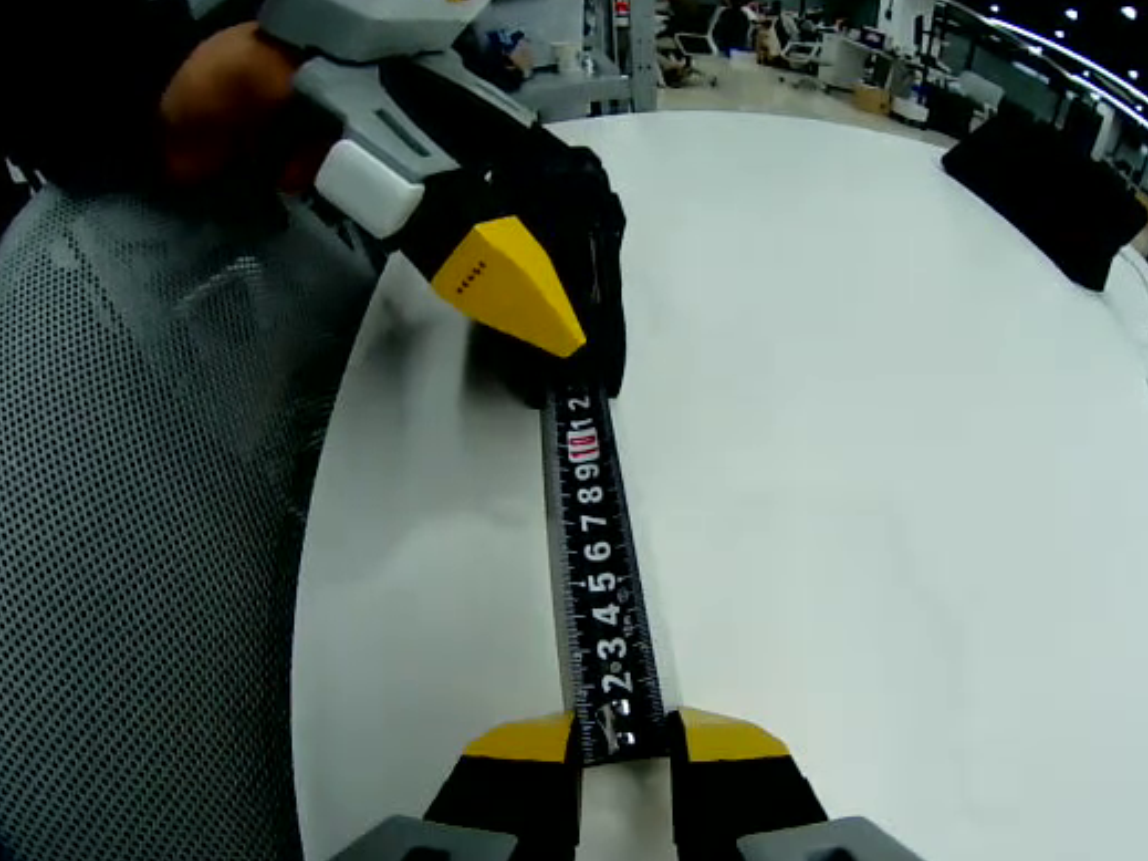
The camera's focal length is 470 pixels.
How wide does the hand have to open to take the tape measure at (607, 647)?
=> 2.4 cm.
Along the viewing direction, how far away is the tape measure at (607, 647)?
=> 12.2 cm.
